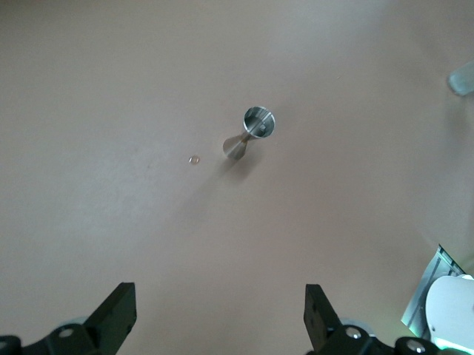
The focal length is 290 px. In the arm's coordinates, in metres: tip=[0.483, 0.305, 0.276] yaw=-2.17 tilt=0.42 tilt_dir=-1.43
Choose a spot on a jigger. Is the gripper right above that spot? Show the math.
Jigger: at (259, 120)
Spot straight below the gripper: (174, 257)
Error right in the image: about 0.108 m
Error up in the image: about 0.193 m
Image right, in the arm's axes = (cos(yaw), sin(yaw)) = (cos(-2.17), sin(-2.17)) = (-0.564, -0.826)
Image up, in the arm's axes = (-sin(yaw), cos(yaw)) = (0.826, -0.564)
Move = error right * image right + error up * image up = 0.108 * (-0.564, -0.826) + 0.193 * (0.826, -0.564) = (0.099, -0.198) m
New position = tip + move = (0.483, 0.305) + (0.099, -0.198) = (0.582, 0.107) m
Distance to move = sqrt(0.099^2 + (-0.198)^2) = 0.221 m
Lined up (within 0.02 m)? 0.221 >= 0.02, so no
